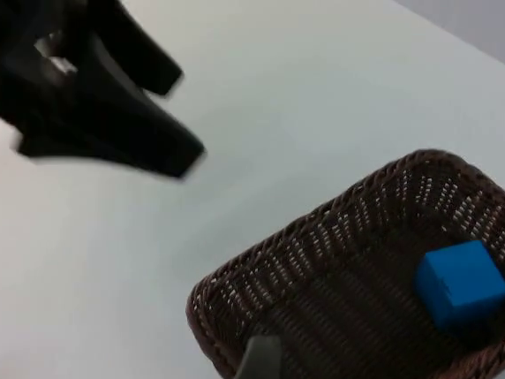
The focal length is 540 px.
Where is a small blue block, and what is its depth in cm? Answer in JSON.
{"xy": [461, 286], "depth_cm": 43.1}
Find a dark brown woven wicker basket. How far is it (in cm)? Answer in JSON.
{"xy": [325, 284], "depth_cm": 50.0}
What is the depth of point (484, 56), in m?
0.683
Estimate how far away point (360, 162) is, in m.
0.596
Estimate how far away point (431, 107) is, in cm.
63.8
